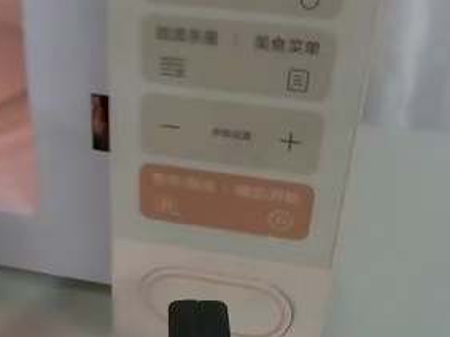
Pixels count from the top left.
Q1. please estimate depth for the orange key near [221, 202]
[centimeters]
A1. about 21.2 centimeters

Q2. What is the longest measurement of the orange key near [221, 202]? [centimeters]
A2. about 5.8 centimeters

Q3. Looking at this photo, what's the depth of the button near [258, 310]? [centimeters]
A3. about 23.0 centimeters

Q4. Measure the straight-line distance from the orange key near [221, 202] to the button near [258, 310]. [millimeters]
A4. about 49 millimeters

